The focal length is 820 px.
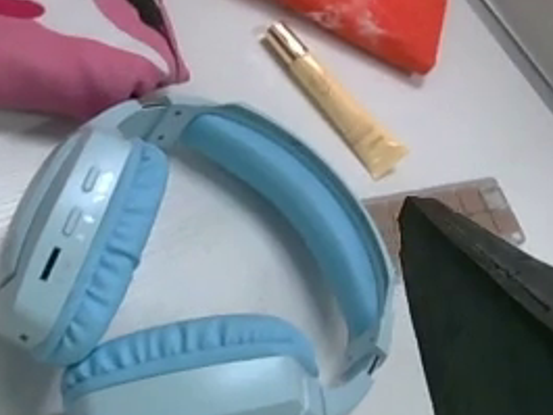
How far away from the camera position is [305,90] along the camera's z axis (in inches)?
22.15

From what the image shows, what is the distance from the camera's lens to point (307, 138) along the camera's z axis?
54.6cm

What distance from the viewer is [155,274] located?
447 mm

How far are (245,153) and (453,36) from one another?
0.279 meters

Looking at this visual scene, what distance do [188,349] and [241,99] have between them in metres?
0.229

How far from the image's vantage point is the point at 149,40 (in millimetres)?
457

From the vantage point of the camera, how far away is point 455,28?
2.229 feet

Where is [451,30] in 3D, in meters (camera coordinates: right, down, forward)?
(0.144, -0.147, 0.675)

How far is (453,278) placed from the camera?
0.120 m

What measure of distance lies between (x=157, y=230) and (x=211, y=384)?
14.0 centimetres

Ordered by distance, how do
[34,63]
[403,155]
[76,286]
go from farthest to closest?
[403,155] → [34,63] → [76,286]

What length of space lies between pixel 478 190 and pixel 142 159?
30.1cm

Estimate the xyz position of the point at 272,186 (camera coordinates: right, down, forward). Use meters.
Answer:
(-0.003, -0.013, 0.481)

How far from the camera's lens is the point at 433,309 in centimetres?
13.1

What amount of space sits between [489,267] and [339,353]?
15.01 inches

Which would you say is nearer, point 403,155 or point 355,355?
point 355,355

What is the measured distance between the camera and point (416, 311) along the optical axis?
0.465 ft

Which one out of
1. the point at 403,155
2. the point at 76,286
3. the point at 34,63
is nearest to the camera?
the point at 76,286

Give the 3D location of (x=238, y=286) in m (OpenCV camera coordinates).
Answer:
(-0.022, 0.044, 0.469)

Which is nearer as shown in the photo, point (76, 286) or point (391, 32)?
point (76, 286)

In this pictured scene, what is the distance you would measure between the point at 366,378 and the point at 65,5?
10.12 inches

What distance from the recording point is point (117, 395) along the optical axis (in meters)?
0.334
